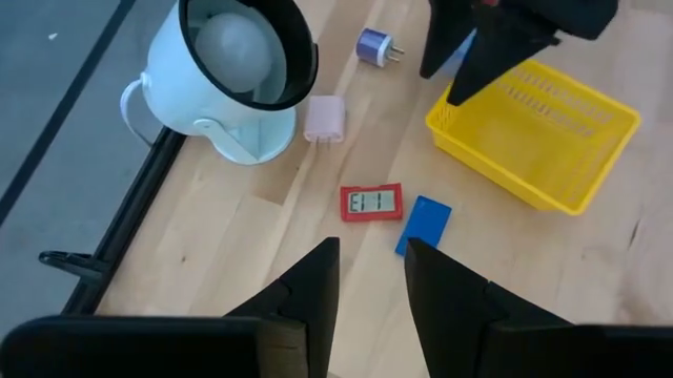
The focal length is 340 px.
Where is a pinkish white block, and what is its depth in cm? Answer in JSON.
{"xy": [324, 119], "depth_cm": 36.3}
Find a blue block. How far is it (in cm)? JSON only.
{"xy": [424, 223], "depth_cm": 33.1}
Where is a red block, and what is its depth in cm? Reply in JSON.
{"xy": [371, 202], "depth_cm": 34.7}
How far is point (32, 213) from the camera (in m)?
1.366
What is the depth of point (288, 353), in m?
0.046
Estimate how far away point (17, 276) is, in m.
1.304
